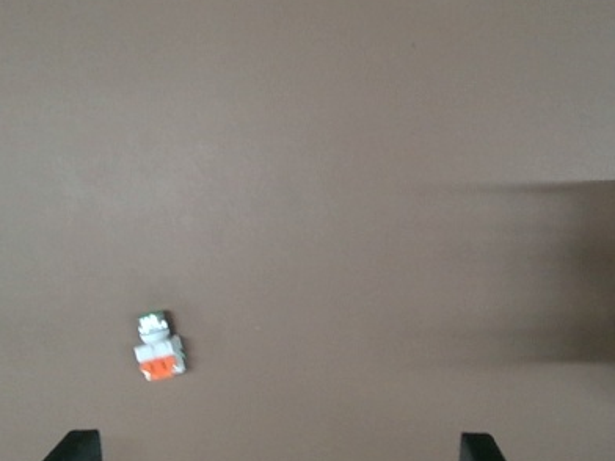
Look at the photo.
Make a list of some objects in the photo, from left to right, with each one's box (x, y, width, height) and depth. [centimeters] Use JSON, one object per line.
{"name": "small white orange toy", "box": [133, 310, 54, 71], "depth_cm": 58.3}
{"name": "orange plastic object", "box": [140, 354, 37, 27], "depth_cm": 58.3}

